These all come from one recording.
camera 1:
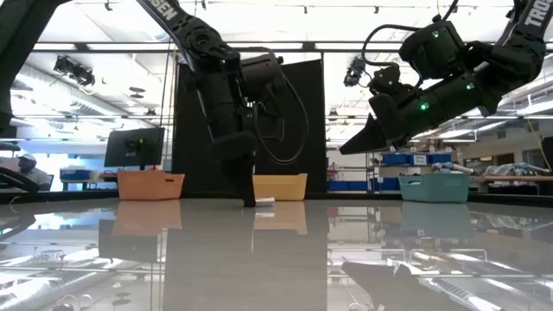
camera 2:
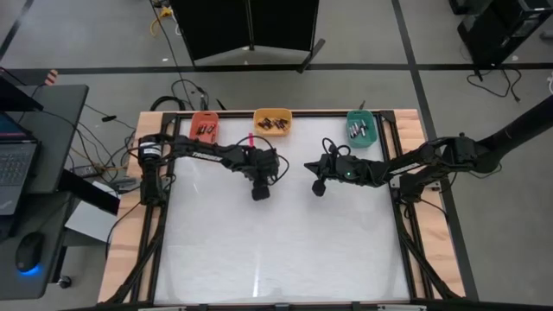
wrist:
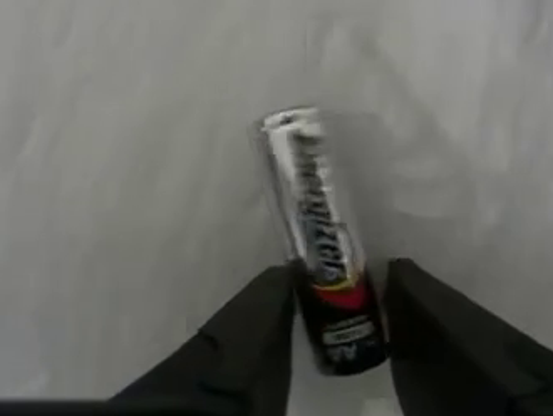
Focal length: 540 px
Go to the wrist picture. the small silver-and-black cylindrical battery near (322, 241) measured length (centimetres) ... 5
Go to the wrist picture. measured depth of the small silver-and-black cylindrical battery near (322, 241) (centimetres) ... 9
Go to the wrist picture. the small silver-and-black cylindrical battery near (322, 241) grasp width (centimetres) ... 1
